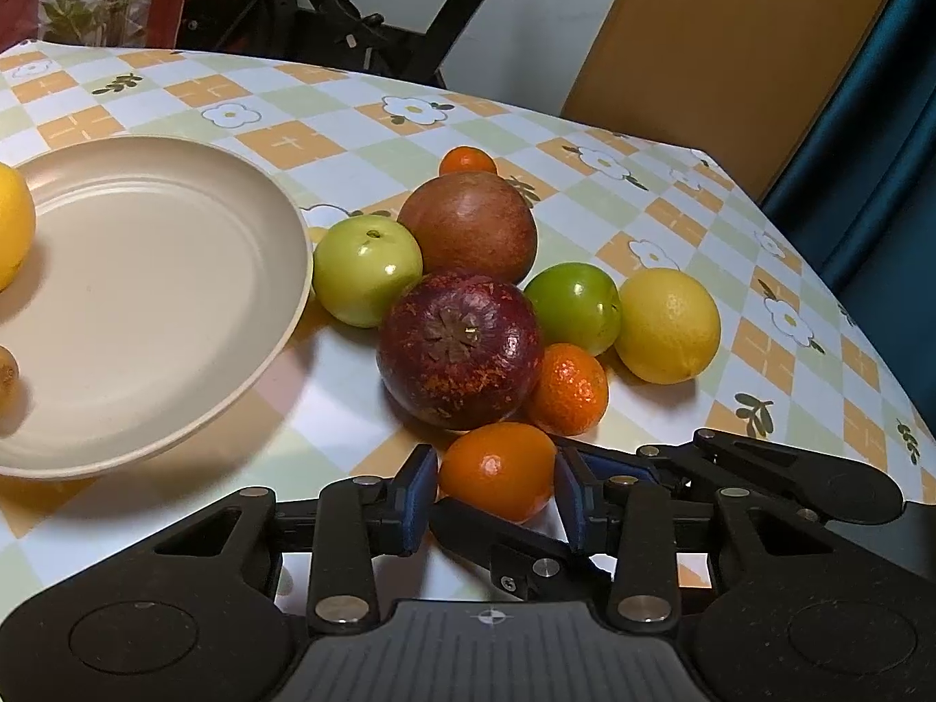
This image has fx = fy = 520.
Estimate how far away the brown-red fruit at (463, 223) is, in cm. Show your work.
Physical size ≈ 6.1 cm
Edge pixels: (398, 216), (536, 231)
Apparent size = sqrt((536 - 398)^2 + (231 - 216)^2) = 139 px
Distance from the camera = focal length * physical size / apparent size = 520 * 6.1 / 139 = 22.8 cm
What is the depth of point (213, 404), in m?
0.139
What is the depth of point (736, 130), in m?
0.595
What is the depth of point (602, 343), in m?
0.224
